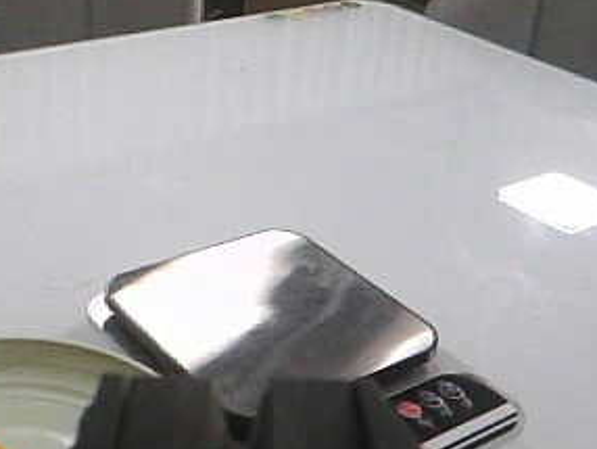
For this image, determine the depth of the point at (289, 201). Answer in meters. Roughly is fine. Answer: 0.75 m
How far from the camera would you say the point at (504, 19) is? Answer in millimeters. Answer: 1208 mm
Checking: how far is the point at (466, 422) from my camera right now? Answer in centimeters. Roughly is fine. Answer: 50 cm
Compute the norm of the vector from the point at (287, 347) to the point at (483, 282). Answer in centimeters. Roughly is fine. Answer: 20 cm
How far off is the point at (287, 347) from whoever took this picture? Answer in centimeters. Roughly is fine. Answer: 52 cm
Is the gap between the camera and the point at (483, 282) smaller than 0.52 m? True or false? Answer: False
